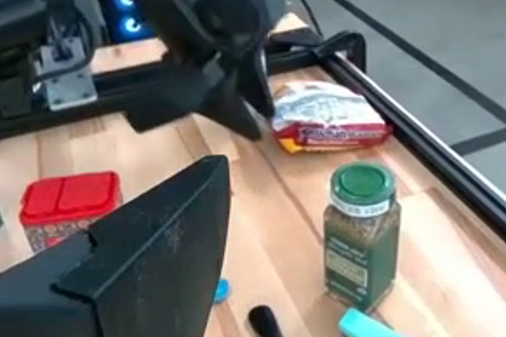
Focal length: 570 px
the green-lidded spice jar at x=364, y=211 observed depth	37 cm
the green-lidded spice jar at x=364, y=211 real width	5 cm
